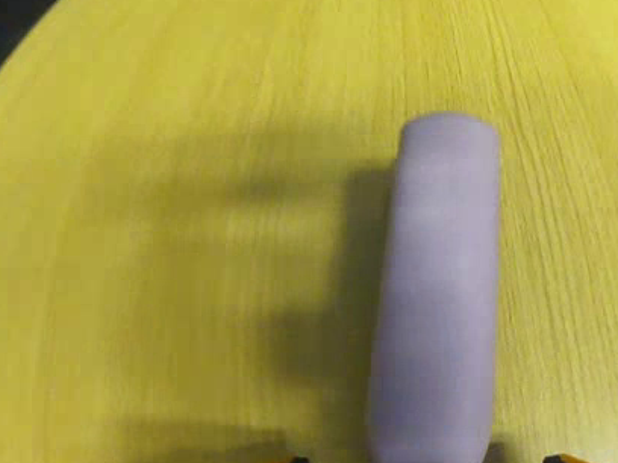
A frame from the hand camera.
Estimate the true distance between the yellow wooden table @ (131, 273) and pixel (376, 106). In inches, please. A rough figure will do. 6 in
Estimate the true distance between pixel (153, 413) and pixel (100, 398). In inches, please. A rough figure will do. 1 in
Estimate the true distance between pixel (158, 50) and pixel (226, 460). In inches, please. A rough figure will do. 11 in
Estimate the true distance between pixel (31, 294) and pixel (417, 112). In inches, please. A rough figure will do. 9 in
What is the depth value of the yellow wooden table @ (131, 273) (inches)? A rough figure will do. 8 in
